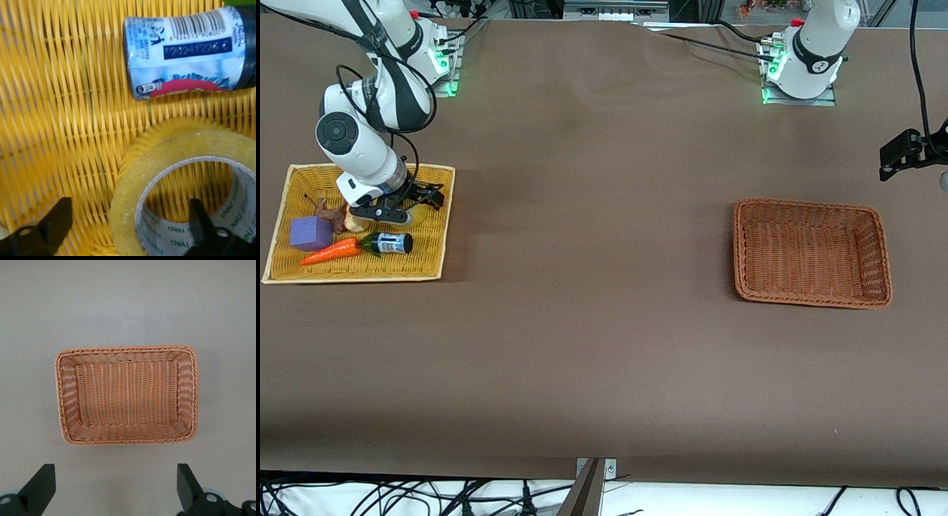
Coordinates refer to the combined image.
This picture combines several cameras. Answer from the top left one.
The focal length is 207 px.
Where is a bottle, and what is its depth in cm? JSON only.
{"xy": [198, 50], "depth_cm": 10.3}
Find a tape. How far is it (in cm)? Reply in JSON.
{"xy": [201, 176], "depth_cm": 17.3}
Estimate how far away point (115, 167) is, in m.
0.17
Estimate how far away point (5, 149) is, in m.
0.12
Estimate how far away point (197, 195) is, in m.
0.17
